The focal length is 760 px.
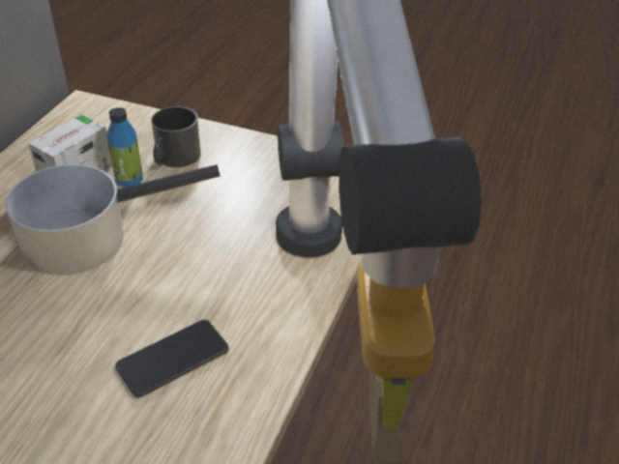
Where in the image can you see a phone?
(171, 358)

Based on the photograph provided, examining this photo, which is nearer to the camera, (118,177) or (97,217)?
(97,217)

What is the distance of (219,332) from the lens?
1.112 meters

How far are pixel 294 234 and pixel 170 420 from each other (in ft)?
1.219

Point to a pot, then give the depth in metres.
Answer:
(76, 205), 1.310 metres

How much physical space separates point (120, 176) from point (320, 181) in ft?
1.327

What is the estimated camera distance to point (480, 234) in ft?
7.446

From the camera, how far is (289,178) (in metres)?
1.143

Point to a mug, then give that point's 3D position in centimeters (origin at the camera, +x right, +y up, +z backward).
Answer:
[176,142], at (-24.3, 16.3, -137.8)

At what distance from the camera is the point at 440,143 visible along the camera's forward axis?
0.575 metres

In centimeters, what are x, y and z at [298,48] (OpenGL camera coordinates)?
(-1.5, 24.1, -99.6)

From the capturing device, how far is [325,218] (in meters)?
1.224

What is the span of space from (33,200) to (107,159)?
187 millimetres

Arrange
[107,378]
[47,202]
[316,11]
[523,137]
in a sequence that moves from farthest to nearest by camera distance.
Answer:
[523,137] > [47,202] > [107,378] > [316,11]

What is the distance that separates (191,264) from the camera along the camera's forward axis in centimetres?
121.9

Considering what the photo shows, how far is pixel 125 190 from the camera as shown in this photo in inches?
47.46

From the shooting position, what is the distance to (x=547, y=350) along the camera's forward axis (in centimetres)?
193.3

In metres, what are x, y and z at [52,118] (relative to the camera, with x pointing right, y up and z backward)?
(-0.522, 0.231, -1.536)

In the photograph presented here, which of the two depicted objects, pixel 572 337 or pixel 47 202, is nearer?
pixel 47 202

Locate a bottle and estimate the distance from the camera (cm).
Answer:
(124, 149), 131.4 cm

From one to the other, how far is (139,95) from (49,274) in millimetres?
1760
